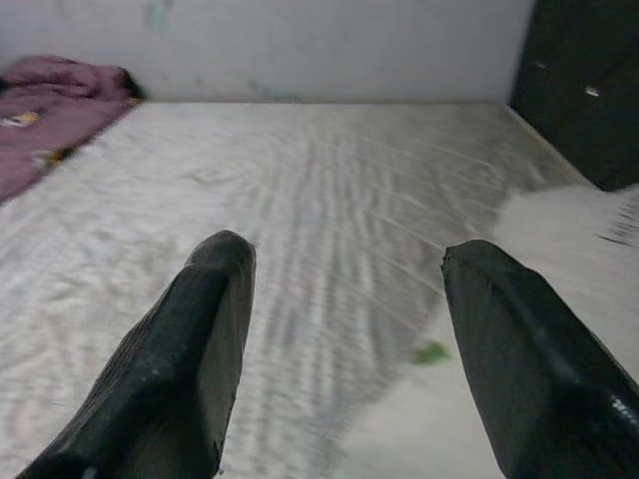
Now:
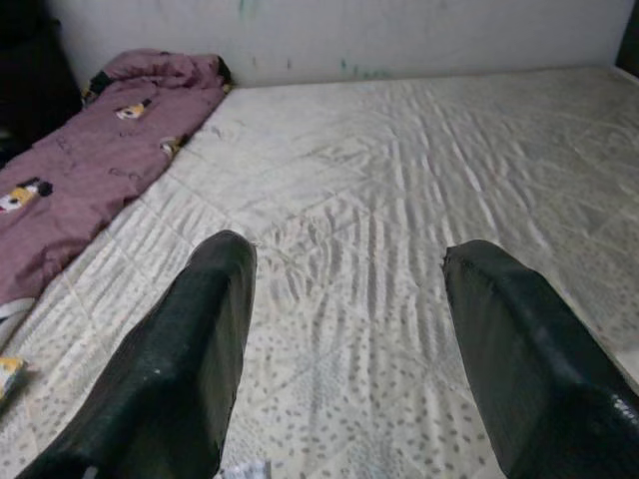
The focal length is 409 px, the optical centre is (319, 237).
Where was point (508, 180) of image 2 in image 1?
[364, 212]
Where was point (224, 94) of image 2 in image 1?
[126, 107]
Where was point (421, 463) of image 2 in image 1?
out of view
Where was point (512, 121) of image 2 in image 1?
[395, 152]
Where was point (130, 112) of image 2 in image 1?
[18, 120]
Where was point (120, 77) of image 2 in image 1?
[19, 82]
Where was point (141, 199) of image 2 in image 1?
out of view
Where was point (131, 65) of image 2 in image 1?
[32, 71]
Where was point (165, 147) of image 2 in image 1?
[36, 160]
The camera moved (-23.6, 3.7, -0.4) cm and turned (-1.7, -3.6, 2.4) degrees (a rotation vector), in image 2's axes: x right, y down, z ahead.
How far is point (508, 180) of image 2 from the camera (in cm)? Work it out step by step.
In image 1: (364, 212)
Lens distortion: small
Without the rotation = (364, 212) rotated by (1.7, 3.6, -2.4) degrees = (389, 197)
Parallax in x = 389 − 508 = -119 px
Pixels from centre = 389 − 319 = 70 px
Depth = (focal length × move right − pixels from centre × move ahead) ÷ parallax = (409 × (-23.6) − 70 × (-0.4)) ÷ (-119) = (-9652.4 − (-28)) ÷ (-119) = -9624.4 ÷ (-119) = 80.9 cm
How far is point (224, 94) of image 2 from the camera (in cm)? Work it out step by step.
In image 1: (126, 107)
Lens distortion: small
Without the rotation = (126, 107) rotated by (1.7, 3.6, -2.4) degrees = (150, 105)
Parallax in x = 150 − 224 = -74 px
Pixels from centre = 150 − 319 = -169 px
Depth = (focal length × move right − pixels from centre × move ahead) ÷ parallax = (409 × (-23.6) − (-169) × (-0.4)) ÷ (-74) = (-9652.4 − 67.6) ÷ (-74) = -9720 ÷ (-74) = 131.4 cm
